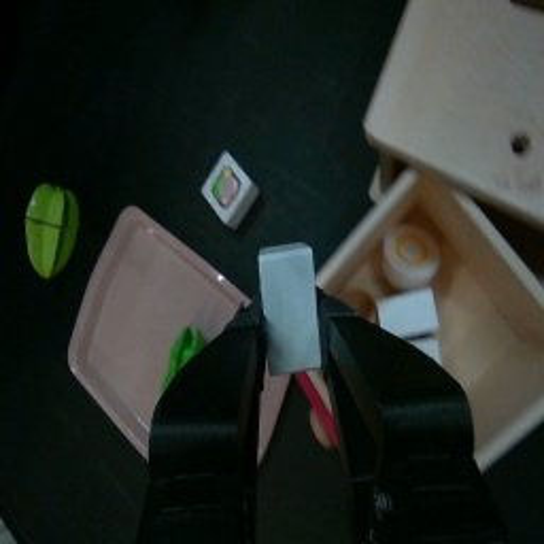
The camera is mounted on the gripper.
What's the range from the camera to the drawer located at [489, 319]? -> 238 millimetres
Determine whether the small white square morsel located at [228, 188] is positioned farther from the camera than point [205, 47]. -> no
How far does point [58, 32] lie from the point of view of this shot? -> 413 millimetres
